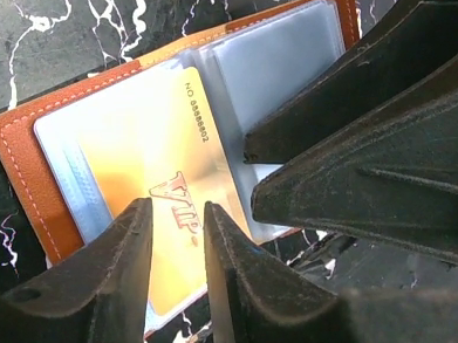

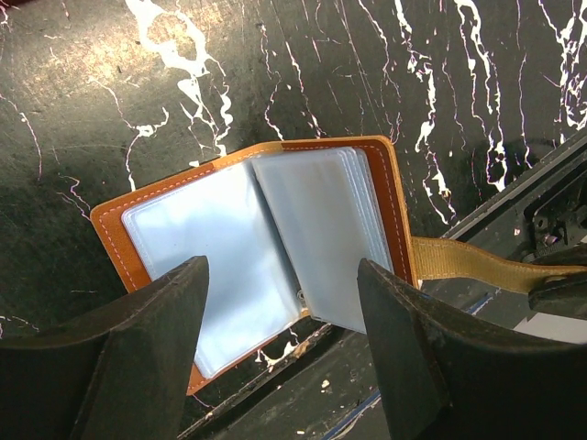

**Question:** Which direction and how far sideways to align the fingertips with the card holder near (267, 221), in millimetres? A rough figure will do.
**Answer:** 8 left

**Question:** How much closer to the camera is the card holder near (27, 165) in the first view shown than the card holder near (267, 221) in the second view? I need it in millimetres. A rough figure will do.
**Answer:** 33

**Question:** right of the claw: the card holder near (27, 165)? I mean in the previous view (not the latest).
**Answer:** no

